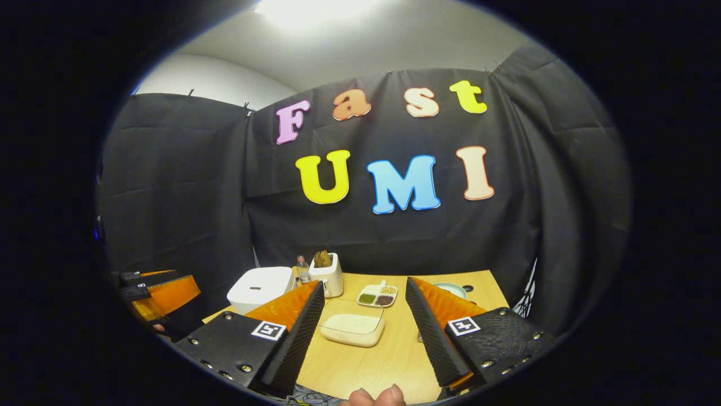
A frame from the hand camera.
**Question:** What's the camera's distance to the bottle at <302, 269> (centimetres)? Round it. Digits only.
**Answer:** 70

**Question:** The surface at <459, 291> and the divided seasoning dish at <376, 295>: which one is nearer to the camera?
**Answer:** surface at <459, 291>

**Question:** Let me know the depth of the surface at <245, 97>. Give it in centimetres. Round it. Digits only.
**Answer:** 169

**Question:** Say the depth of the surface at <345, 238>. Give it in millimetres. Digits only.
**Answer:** 963

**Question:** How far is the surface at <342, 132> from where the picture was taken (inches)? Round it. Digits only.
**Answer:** 36

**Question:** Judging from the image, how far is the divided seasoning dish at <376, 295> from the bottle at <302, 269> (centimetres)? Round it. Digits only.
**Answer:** 33

